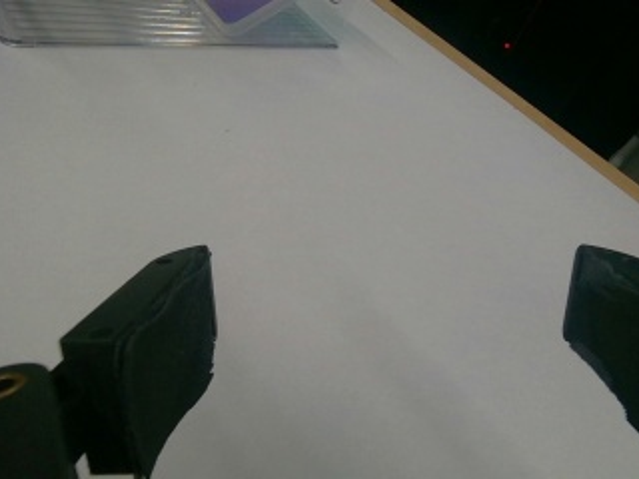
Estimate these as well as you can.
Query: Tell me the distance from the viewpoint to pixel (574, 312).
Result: 8.8 centimeters
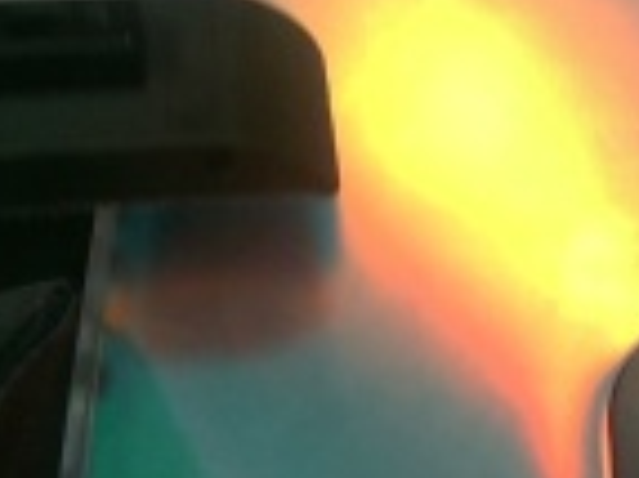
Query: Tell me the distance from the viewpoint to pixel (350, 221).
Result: 8.4 centimeters
